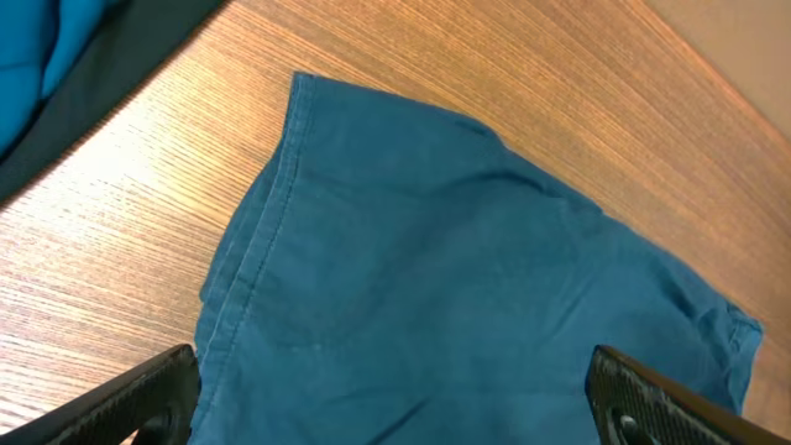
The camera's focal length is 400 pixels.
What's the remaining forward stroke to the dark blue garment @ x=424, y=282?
0.17 metres.

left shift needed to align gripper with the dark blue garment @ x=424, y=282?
No.

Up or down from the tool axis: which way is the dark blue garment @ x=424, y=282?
Down.

